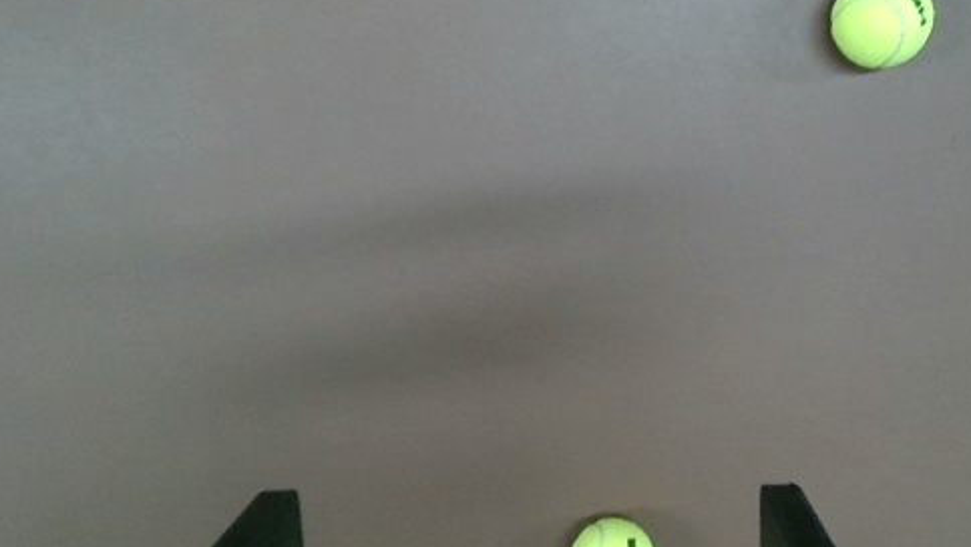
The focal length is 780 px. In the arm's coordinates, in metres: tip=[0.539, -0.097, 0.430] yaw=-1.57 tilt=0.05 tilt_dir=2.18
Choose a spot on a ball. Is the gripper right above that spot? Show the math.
Ball: at (885, 11)
Where the gripper would land: (589, 209)
Error right in the picture: about 0.198 m
Error up in the picture: about 0.138 m
Picture right, in the arm's axes = (cos(yaw), sin(yaw)) = (cos(-1.57), sin(-1.57)) = (0.001, -1.000)
Picture up, in the arm's axes = (-sin(yaw), cos(yaw)) = (1.000, 0.001)
Move = error right * picture right + error up * picture up = 0.198 * (0.001, -1.000) + 0.138 * (1.000, 0.001) = (0.138, -0.198) m
Goal = tip + move = (0.539, -0.097) + (0.138, -0.198) = (0.677, -0.295) m
Length of the move = sqrt(0.138^2 + (-0.198)^2) = 0.241 m
Lined up (within 0.02 m)? 0.241 >= 0.02, so no
